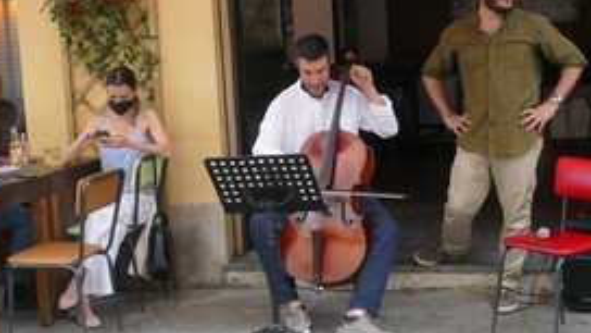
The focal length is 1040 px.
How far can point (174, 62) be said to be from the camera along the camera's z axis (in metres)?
6.46

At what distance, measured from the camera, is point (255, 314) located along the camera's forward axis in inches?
233

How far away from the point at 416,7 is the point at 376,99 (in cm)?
734

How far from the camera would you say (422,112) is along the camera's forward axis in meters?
11.9

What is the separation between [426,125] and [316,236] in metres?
7.09

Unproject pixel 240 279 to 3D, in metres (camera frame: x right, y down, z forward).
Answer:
(-0.34, 0.70, 6.50)

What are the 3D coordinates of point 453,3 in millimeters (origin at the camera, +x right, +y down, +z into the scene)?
(1872, -1934, 12251)

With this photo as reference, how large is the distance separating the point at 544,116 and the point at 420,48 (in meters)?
7.01

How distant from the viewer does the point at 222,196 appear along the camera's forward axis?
4.80 meters

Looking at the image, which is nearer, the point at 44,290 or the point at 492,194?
the point at 44,290

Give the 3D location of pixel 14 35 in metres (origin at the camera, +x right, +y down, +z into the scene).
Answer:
(-1.94, -0.90, 7.29)

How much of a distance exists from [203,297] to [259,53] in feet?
5.94

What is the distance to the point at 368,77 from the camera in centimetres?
502

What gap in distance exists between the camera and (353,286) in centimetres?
578

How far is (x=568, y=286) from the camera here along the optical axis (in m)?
5.47

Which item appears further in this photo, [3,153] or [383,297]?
[3,153]

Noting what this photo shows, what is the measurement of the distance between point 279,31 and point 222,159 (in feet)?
11.1

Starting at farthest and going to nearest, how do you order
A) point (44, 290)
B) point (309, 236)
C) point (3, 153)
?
point (3, 153) → point (44, 290) → point (309, 236)

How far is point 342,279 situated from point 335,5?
6.72 metres

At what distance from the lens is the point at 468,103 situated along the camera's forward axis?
5.82 metres

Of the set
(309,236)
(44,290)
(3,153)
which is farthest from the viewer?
(3,153)

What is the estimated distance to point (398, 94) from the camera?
1132 centimetres

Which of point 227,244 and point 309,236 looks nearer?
point 309,236
